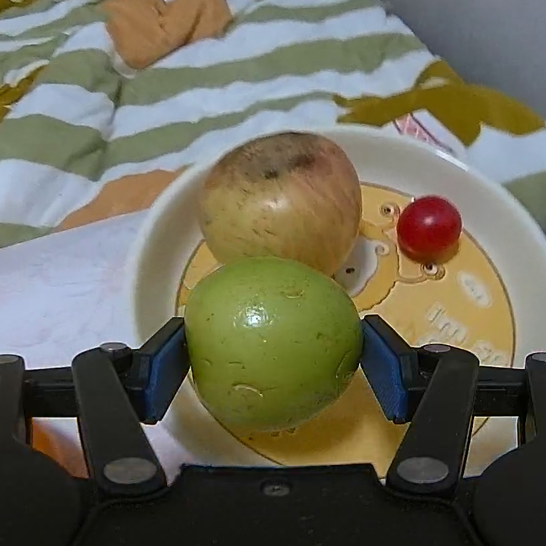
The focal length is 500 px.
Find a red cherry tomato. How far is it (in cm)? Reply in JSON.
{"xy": [431, 224], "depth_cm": 23.7}
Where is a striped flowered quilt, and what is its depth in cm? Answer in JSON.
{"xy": [10, 110], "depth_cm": 56.6}
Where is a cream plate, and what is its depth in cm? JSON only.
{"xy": [497, 302], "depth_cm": 23.1}
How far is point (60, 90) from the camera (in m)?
0.58
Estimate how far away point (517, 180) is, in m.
0.44
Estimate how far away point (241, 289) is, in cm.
13.1
